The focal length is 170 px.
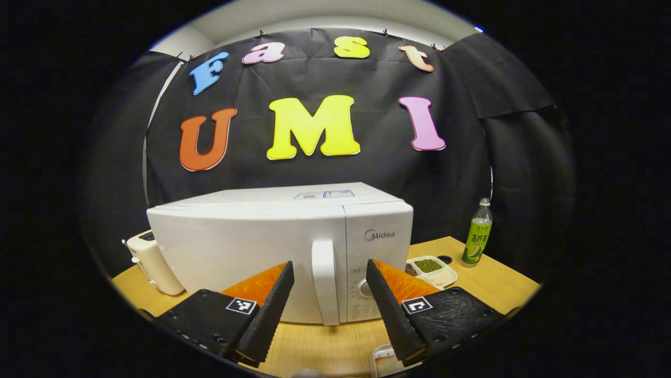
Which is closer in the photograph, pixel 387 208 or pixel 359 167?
pixel 387 208

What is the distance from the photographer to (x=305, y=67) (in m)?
0.55

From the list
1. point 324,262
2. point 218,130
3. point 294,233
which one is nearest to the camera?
point 324,262

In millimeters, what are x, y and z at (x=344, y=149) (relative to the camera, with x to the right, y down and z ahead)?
(42, -170, 589)

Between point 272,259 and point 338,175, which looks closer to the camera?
point 272,259

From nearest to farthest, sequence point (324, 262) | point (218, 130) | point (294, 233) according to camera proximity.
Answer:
1. point (324, 262)
2. point (294, 233)
3. point (218, 130)

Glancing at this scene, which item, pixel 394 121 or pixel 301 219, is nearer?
pixel 301 219

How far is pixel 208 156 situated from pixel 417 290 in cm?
74.5

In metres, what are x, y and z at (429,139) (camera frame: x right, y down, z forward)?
(0.389, -0.237, 0.568)

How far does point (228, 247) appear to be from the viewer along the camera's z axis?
161 mm

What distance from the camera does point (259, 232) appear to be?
0.16 meters

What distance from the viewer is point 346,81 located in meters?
0.57

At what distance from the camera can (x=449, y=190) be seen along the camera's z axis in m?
0.56

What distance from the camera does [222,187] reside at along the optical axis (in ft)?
1.77

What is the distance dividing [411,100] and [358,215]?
27.35 inches

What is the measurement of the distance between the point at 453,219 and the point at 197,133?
45.40 inches

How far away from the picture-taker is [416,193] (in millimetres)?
591

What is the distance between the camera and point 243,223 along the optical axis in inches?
6.23

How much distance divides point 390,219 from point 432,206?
21.40 inches

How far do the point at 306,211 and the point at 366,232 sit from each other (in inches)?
2.54

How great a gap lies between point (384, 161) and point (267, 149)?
43.3cm

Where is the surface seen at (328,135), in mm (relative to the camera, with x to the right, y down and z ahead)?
(-17, -233, 584)

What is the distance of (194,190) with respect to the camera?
0.51 meters
